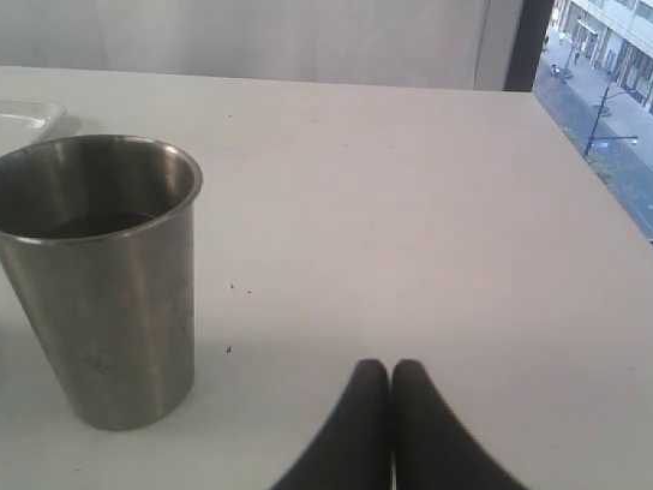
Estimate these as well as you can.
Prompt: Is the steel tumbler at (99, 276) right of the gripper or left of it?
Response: Left

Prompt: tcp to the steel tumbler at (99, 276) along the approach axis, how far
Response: Roughly 0.120 meters

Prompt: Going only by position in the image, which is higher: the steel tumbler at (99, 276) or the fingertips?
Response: The steel tumbler at (99, 276)

